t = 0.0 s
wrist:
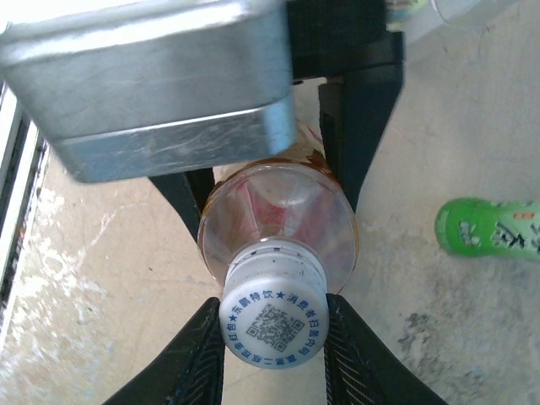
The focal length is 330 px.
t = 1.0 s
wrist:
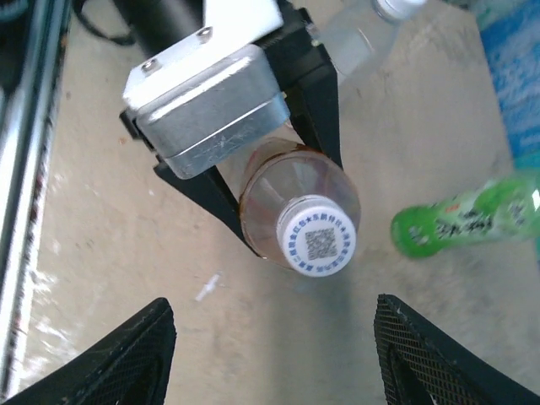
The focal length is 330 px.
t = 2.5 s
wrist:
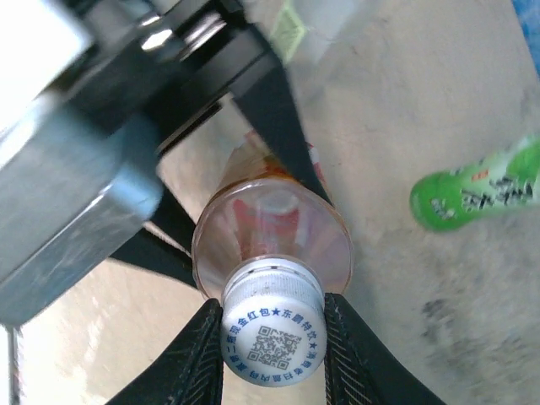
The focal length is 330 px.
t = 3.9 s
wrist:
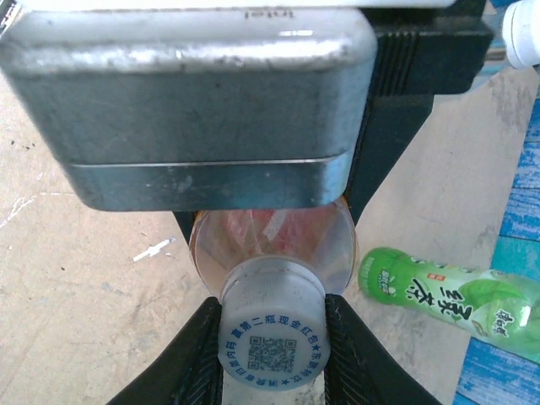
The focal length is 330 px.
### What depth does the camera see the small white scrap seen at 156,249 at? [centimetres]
28.2

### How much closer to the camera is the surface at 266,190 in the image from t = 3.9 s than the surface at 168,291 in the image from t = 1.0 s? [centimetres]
25.0

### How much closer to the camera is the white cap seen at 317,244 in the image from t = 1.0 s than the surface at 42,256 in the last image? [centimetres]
11.2

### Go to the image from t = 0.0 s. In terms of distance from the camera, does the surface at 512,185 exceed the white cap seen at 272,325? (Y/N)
Y

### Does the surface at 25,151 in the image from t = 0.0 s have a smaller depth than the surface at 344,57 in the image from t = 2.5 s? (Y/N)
Y

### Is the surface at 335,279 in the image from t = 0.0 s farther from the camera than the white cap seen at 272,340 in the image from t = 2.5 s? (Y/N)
Y

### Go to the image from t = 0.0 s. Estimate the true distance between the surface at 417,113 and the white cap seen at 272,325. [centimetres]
36.4

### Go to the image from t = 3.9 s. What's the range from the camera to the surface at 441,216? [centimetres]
49.2

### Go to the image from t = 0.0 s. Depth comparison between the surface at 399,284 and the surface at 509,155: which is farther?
surface at 509,155

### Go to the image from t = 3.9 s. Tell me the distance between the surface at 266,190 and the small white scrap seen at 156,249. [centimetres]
24.1

